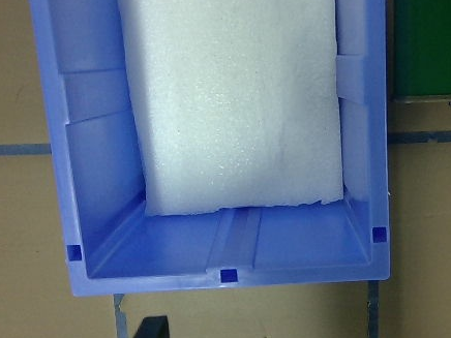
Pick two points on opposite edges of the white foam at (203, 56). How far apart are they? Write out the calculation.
True size ≈ 16.6 cm
Endpoints: (126, 59), (335, 52)
Apparent size = √((335 - 126)² + (59 - 52)²) = 209 px
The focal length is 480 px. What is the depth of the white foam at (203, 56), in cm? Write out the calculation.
Depth = focal length × true size / apparent size = 480 × 16.6 / 209 = 38.1 cm
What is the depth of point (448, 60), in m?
0.349
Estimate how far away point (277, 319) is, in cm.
46.5
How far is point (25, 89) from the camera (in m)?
0.418
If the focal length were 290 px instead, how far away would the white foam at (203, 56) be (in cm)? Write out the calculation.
Depth = focal length × true size / apparent size = 290 × 16.6 / 209 = 23.0 cm
